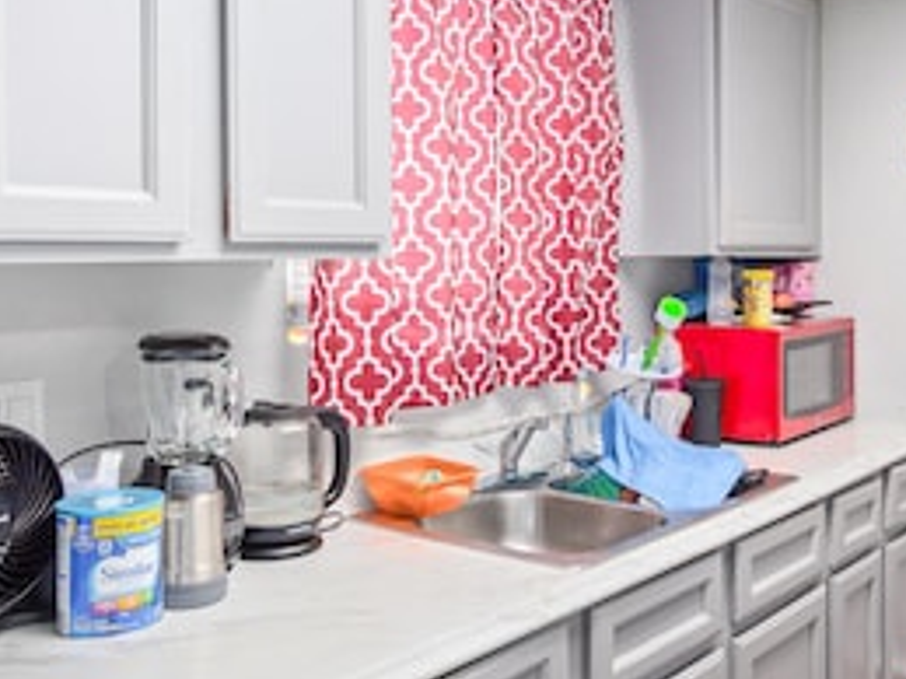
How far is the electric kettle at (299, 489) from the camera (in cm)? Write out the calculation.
Edges: (287, 402), (287, 558)
Physical span ~ 26.4 cm
Span in pixels = 558 - 402 = 156 px
Focal length ~ 1050 px
Depth = focal length * physical span / span in pixels = 1050 * 26.4 / 156 = 177.7 cm
